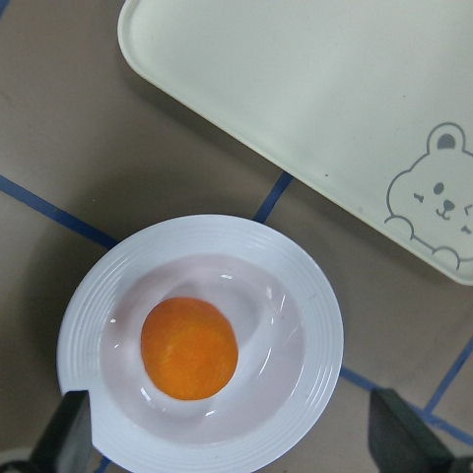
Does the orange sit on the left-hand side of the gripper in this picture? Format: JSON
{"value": true}
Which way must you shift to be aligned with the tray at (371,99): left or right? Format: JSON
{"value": "right"}
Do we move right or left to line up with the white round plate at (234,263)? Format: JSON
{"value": "right"}
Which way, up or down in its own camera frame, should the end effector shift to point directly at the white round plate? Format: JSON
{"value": "up"}
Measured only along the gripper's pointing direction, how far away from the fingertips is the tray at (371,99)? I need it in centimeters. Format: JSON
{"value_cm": 22.6}
